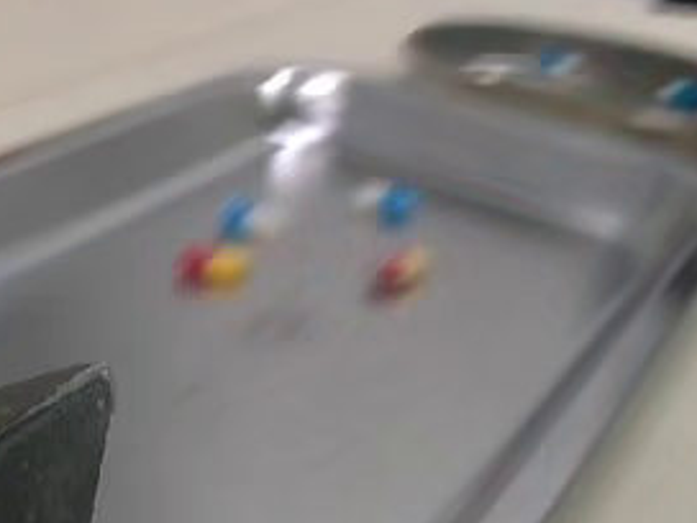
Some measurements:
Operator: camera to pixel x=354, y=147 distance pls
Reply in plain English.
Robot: Measured from the camera, pixel x=354, y=147 is 40.3 centimetres away.
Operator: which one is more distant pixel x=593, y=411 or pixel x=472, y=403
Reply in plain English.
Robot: Of pixel x=593, y=411 and pixel x=472, y=403, the more remote from the camera is pixel x=472, y=403.
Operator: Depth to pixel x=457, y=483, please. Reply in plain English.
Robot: From where the picture was taken, pixel x=457, y=483 is about 23.6 centimetres away.
